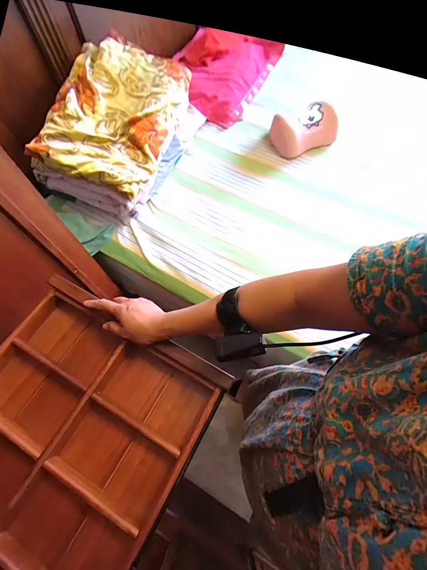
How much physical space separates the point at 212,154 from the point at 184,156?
0.115 m

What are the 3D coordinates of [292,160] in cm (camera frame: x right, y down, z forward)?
(32.3, -50.4, 108.9)

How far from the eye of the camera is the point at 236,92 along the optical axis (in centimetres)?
118.4

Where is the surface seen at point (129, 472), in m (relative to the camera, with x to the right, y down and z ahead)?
(-0.135, 0.303, 0.434)

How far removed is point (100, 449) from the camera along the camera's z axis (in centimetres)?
44.9

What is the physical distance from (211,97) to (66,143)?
2.355ft

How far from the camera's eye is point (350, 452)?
234 millimetres

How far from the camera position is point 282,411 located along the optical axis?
0.402m

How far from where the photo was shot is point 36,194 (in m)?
0.502

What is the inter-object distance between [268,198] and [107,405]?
880 mm

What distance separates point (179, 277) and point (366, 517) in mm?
758

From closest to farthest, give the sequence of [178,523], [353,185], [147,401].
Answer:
[147,401] → [178,523] → [353,185]

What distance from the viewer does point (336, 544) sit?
0.212 meters

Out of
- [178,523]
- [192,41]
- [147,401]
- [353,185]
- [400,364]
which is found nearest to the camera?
[400,364]

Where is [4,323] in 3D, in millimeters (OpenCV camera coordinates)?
(-414, 75, 533)

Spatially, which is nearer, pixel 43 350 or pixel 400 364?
pixel 400 364

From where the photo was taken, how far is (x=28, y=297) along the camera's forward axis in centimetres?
56.7

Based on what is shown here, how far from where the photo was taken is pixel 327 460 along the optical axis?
0.248 metres

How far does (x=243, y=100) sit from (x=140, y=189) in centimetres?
69.5

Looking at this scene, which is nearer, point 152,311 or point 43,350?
point 152,311

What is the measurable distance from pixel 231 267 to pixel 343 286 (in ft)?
1.957

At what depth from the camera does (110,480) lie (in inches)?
16.69
